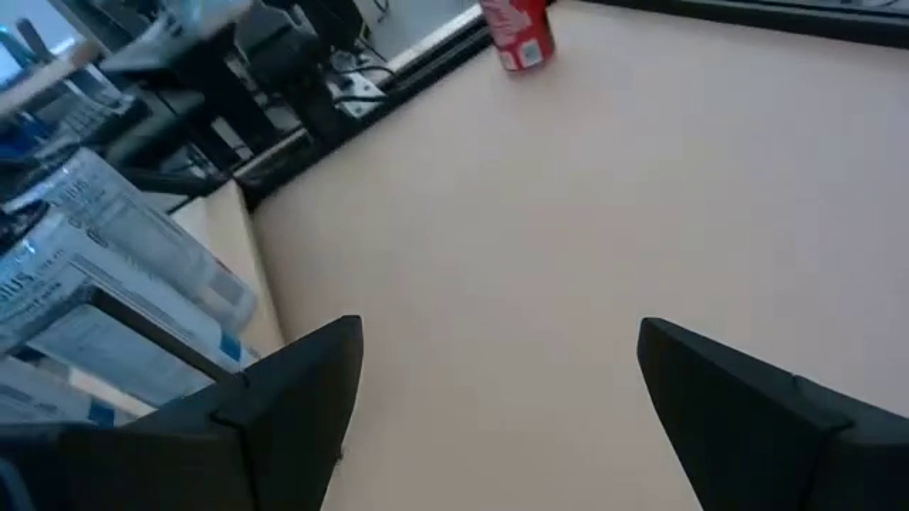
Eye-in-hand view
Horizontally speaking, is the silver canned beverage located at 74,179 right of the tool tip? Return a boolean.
False
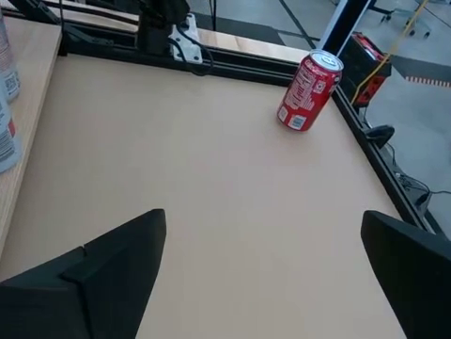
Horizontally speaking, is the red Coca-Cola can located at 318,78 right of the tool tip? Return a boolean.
True
